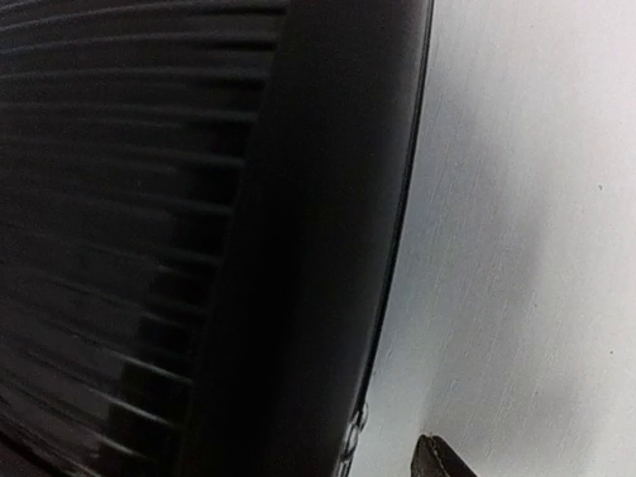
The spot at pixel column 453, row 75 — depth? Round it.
11 centimetres.
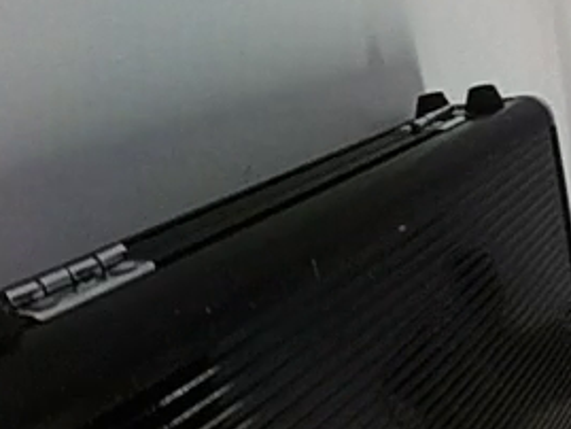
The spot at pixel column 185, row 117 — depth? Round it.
23 centimetres.
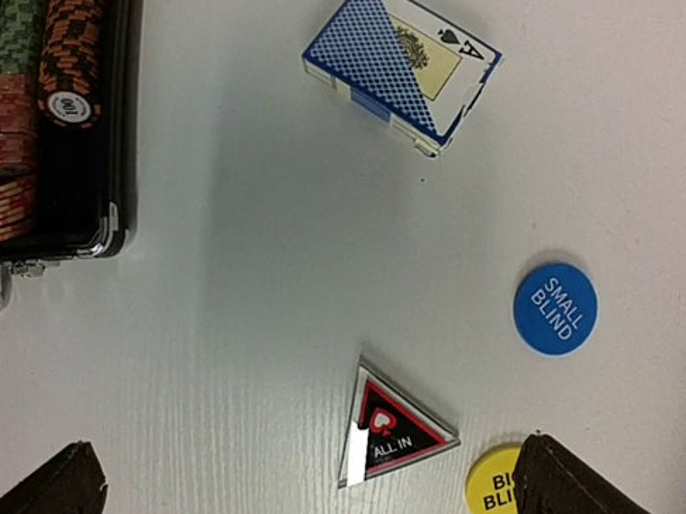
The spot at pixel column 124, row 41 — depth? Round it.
24 centimetres.
